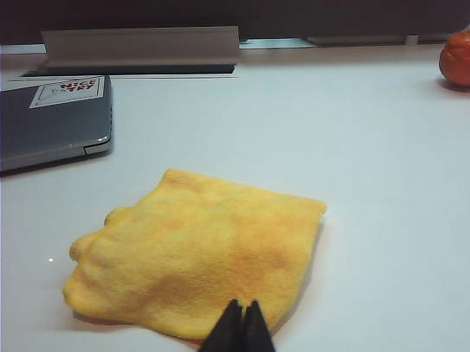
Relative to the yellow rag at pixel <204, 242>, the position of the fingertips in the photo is lower.
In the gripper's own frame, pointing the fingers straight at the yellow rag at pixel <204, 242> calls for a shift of 0.048 m to the left and 0.108 m down.
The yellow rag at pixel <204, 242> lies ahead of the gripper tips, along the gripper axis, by 0.141 m.
